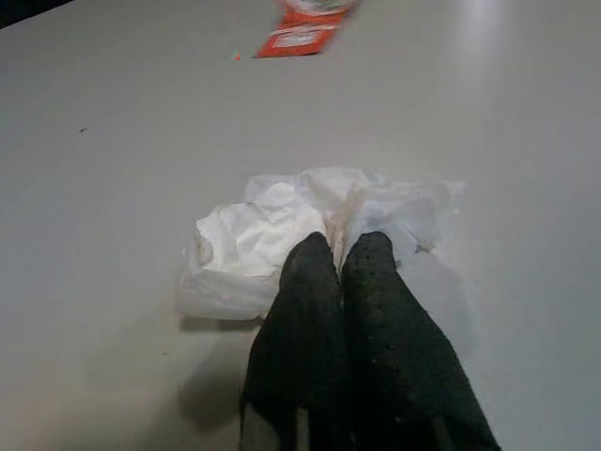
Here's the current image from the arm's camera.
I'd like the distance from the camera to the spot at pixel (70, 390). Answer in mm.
109 mm or so.
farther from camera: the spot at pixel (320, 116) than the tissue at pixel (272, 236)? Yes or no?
yes
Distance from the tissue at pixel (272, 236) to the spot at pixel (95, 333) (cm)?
7 cm or so.
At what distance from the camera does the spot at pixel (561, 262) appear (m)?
Roughly 0.11 m.
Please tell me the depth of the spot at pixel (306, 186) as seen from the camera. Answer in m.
0.12 m from the camera.
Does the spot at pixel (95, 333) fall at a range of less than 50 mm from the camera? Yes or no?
no
